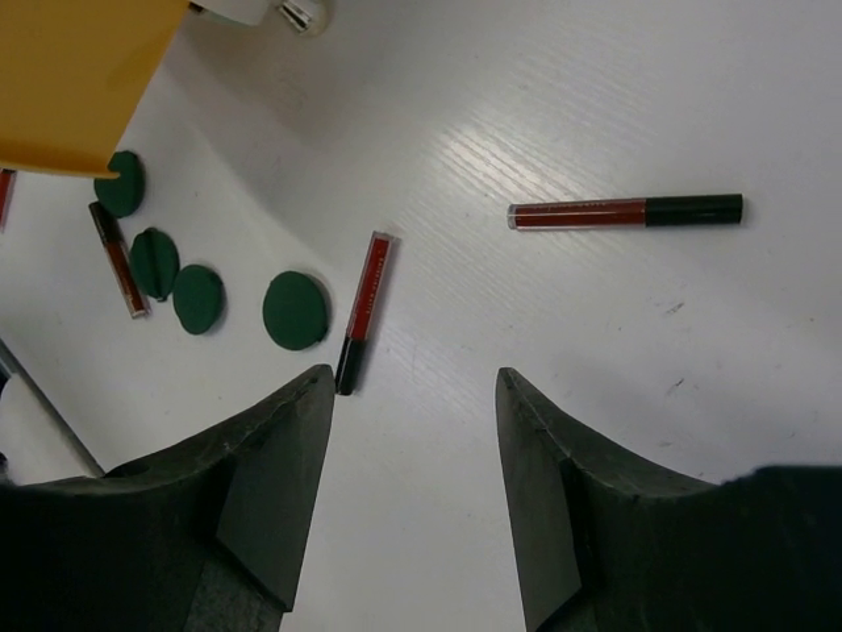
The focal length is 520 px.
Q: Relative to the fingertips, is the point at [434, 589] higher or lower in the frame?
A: Lower.
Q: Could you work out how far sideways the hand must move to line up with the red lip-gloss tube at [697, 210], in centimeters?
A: 12.1 centimetres right.
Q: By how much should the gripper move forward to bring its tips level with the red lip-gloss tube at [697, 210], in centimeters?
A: 9.8 centimetres.
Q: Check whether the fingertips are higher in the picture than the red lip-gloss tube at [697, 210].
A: No.
